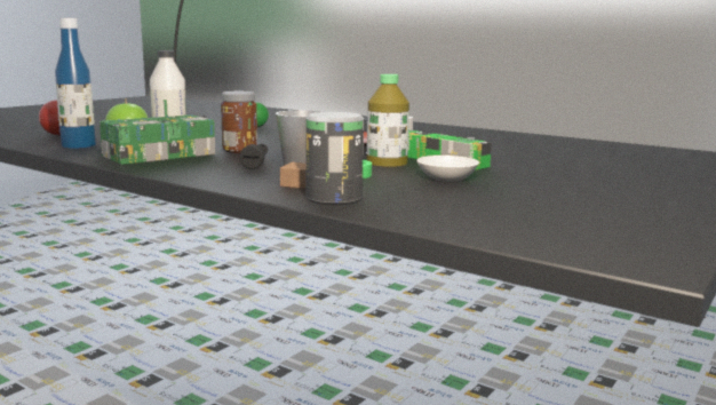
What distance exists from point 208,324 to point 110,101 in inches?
36.72

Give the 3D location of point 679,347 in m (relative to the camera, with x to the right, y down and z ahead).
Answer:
(1.150, 0.517, 2.385)

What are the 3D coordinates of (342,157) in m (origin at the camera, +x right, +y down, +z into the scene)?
(-0.019, -0.056, 0.821)

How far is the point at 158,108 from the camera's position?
123.1 centimetres

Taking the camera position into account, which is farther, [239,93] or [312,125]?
[239,93]

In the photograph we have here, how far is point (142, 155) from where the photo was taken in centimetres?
108.7

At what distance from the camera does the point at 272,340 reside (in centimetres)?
238.2

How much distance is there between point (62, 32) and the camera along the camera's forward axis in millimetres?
1176

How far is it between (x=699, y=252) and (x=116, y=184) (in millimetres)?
803

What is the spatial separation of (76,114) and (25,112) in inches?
24.54

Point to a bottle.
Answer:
[73,90]

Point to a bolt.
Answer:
(253, 156)

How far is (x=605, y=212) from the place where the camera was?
0.825 metres

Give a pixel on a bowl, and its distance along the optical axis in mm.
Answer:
(447, 173), 955 mm

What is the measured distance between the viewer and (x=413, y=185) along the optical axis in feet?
3.118

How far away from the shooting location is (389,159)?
3.555 ft

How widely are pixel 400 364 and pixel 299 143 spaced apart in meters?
1.404

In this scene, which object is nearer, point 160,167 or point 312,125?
point 312,125

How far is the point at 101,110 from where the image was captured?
1.780m

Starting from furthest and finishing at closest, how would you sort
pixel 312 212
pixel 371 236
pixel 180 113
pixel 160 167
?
1. pixel 180 113
2. pixel 160 167
3. pixel 312 212
4. pixel 371 236
